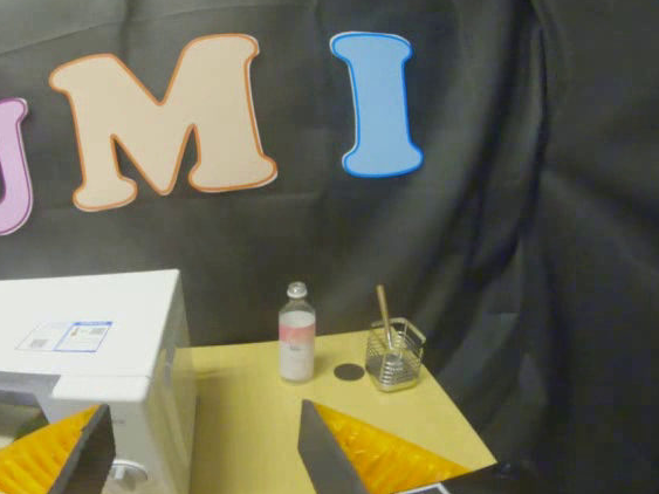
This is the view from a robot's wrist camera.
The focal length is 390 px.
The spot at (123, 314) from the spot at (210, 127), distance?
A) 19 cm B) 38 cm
B) 38 cm
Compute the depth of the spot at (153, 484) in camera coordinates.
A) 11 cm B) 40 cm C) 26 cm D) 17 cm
C) 26 cm
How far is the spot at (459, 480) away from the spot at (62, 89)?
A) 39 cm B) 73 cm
B) 73 cm
